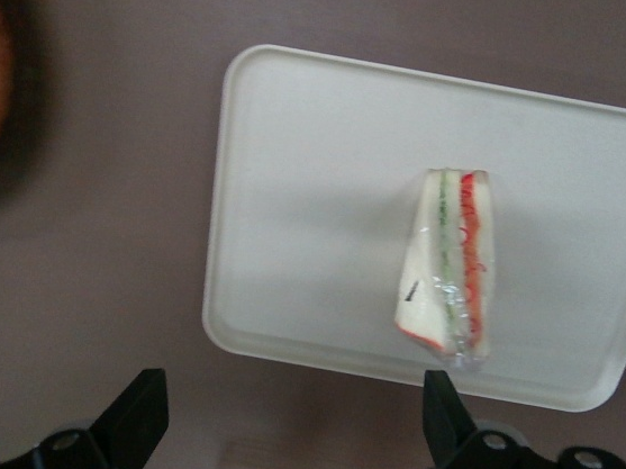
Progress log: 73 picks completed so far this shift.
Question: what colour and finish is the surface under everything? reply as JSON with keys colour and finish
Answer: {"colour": "greyish brown", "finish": "smooth"}

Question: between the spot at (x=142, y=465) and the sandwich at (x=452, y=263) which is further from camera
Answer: sandwich at (x=452, y=263)

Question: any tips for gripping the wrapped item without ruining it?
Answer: Grip gently, don't squash it

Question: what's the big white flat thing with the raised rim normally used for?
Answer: Carrying or serving items

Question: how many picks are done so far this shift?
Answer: 73 picks have been completed so far this shift.

